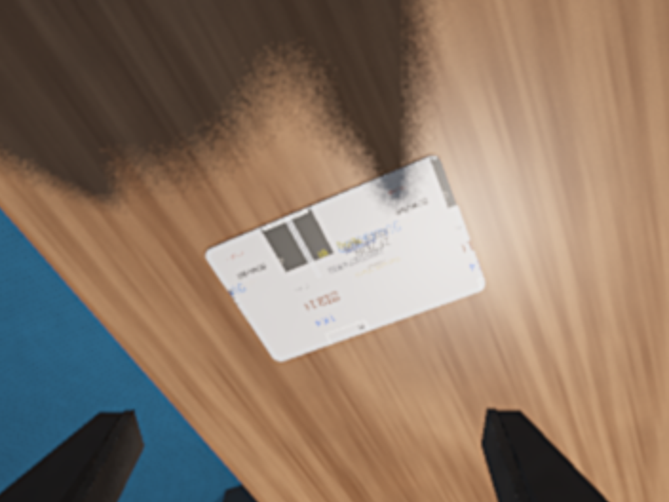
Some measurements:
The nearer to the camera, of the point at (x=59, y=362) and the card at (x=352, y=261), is the card at (x=352, y=261).
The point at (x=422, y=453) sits 0.22 meters from the camera.
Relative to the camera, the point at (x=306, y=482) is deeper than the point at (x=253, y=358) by 0.03 meters.
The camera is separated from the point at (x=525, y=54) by 0.14 meters.
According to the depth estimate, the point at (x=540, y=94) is 0.14 meters from the camera.
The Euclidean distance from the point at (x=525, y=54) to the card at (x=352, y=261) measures 0.08 meters.
